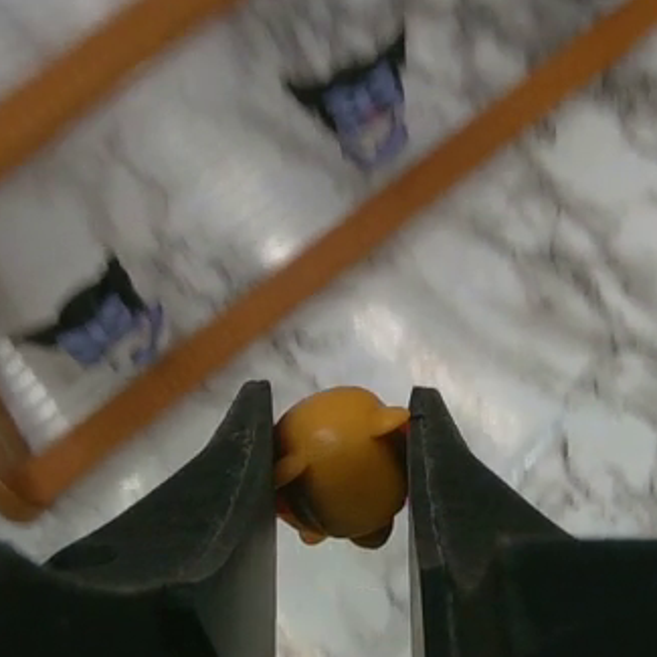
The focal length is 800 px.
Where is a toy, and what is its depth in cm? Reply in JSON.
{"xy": [340, 441], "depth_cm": 12.6}
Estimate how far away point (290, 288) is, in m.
0.357
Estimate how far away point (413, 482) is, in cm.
11.1
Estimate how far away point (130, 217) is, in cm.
40.5
